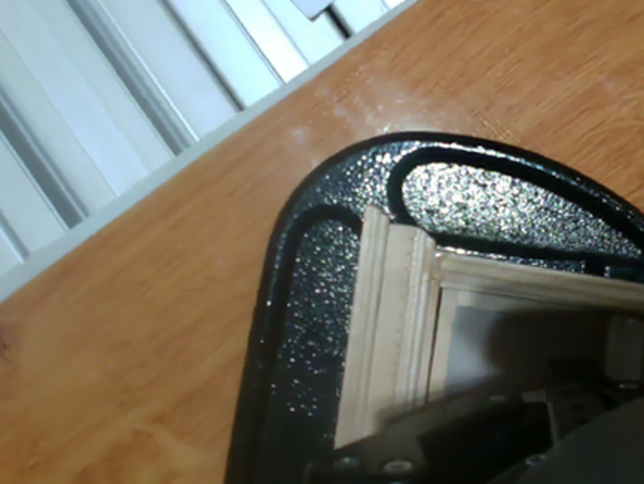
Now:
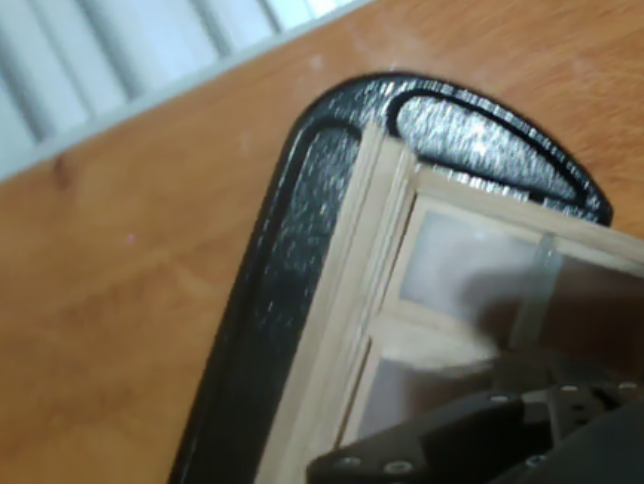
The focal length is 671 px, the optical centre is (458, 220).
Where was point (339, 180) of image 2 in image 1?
[342, 286]
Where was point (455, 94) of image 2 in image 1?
[468, 152]
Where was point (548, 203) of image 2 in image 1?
[611, 272]
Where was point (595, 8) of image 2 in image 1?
[619, 14]
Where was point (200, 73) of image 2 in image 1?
[151, 178]
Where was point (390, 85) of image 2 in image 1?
[386, 155]
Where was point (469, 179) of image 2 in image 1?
[505, 257]
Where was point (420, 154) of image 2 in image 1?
[438, 234]
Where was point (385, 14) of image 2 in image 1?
[366, 65]
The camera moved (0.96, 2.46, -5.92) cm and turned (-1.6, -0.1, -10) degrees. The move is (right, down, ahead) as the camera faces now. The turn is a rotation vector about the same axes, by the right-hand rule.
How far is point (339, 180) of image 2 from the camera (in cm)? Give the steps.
In image 1: (342, 286)
Lens distortion: small
With the camera's turn undone = (342, 286) rotated by (1.6, 0.1, 10) degrees = (335, 246)
Disparity in y = 246 - 180 = 66 px
Pixels from centre = 246 - 220 = 26 px
Depth = (focal length * move down - pixels from centre * move ahead) / disparity = (671 * 2.46 - 26 * (-5.92)) / 66 = (1650.66 - (-153.92)) / 66 = 1804.58 / 66 = 27.3 cm
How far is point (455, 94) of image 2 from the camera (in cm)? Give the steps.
In image 1: (468, 152)
Lens distortion: small
With the camera's turn undone = (468, 152) rotated by (1.6, 0.1, 10) degrees = (483, 136)
Disparity in y = 136 - 94 = 42 px
Pixels from centre = 136 - 220 = -84 px
Depth = (focal length * move down - pixels from centre * move ahead) / disparity = (671 * 2.46 - (-84) * (-5.92)) / 42 = (1650.66 - 497.28) / 42 = 1153.38 / 42 = 27.5 cm
